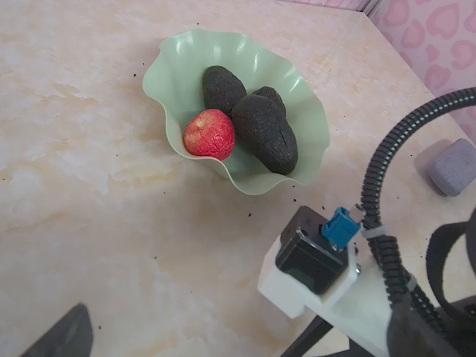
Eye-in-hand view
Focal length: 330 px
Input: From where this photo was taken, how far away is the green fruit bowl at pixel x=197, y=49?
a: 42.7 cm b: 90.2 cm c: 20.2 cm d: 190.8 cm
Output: a: 42.7 cm
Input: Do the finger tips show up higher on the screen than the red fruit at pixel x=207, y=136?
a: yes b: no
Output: b: no
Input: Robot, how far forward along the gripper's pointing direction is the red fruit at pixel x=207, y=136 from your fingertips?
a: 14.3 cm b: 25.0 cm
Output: b: 25.0 cm
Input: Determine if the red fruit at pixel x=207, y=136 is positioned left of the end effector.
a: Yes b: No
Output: a: Yes
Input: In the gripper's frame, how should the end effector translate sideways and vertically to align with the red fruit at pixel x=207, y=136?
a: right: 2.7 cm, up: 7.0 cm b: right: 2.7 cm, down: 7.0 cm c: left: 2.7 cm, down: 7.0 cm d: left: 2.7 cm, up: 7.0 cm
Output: c: left: 2.7 cm, down: 7.0 cm
